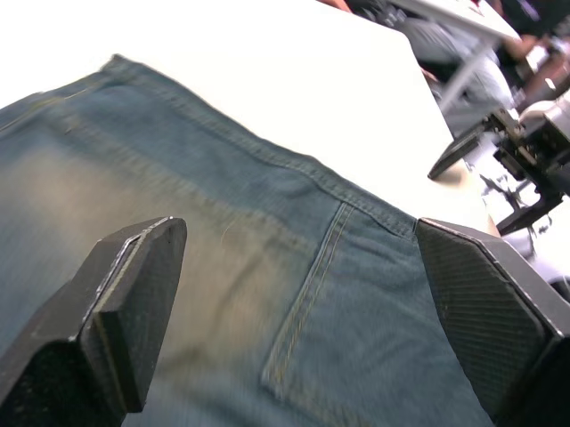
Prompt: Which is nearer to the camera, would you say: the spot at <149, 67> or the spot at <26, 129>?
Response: The spot at <26, 129>

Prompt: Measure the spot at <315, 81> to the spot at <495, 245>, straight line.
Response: 379 mm

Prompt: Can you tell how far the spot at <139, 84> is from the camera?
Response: 302 mm

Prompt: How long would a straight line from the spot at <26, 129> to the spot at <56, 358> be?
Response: 236 mm

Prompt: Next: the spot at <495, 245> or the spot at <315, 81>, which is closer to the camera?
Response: The spot at <495, 245>

